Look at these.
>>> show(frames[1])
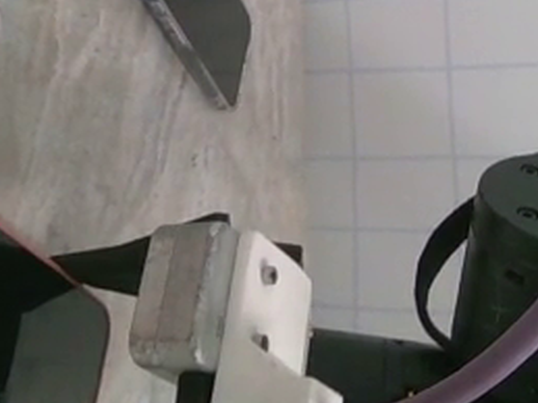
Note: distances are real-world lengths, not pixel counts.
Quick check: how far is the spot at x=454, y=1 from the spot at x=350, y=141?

155 mm

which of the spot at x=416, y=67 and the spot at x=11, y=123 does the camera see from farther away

the spot at x=416, y=67

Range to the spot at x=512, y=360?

208 mm

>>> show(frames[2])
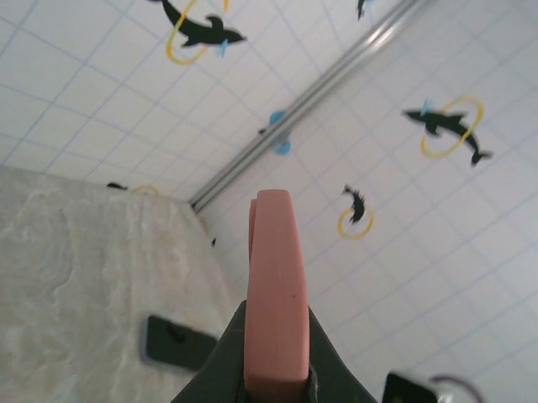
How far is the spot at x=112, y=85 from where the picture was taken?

491 mm

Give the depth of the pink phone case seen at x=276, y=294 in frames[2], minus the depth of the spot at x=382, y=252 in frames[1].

-679 mm

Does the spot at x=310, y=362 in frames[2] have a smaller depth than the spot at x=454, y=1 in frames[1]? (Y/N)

Y

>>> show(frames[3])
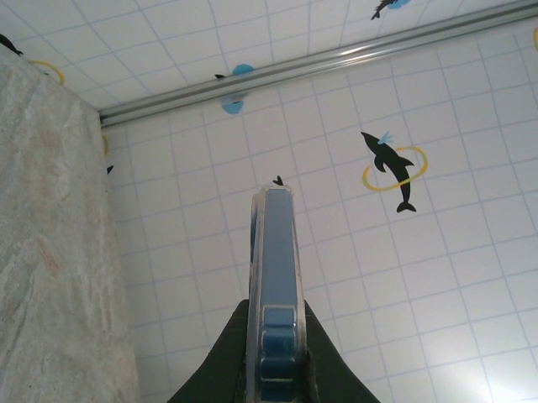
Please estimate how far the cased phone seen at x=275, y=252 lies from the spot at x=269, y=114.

650 mm

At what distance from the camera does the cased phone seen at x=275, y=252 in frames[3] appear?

85 mm

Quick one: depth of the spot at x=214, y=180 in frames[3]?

693 mm

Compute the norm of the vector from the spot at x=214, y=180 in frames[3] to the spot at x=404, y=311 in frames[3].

460 mm

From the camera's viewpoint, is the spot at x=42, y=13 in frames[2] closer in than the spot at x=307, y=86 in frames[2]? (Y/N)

Y

